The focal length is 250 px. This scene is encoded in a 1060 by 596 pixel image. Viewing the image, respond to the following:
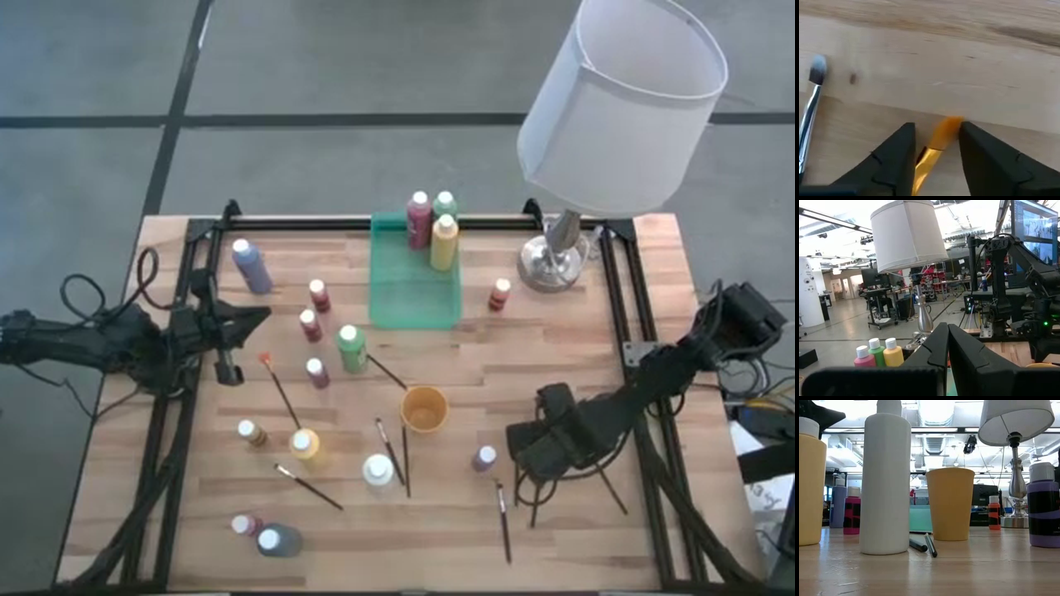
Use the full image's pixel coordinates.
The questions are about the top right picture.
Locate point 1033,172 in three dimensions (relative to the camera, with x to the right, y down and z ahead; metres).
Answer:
(0.027, 0.019, 0.066)

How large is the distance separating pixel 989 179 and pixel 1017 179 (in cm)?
1.6

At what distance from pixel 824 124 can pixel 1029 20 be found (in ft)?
0.305

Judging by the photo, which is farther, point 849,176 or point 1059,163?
point 1059,163

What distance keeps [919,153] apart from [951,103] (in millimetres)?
26

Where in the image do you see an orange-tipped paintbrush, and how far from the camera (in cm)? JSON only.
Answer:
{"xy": [936, 146], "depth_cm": 10.7}

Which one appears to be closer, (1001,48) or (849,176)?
(849,176)

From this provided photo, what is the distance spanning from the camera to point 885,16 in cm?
9.5

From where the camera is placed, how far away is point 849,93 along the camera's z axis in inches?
3.96

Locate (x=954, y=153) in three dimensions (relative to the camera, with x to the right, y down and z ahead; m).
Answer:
(0.010, 0.024, 0.109)

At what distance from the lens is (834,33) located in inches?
3.76

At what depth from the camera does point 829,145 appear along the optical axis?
0.106 m

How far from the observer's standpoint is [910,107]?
4.05 inches

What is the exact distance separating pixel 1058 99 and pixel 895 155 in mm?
72

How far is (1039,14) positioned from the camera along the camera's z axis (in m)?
0.097

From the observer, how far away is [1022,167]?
0.068m

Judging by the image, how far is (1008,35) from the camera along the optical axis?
98 millimetres

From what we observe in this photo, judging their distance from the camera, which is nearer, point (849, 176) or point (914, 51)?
point (849, 176)
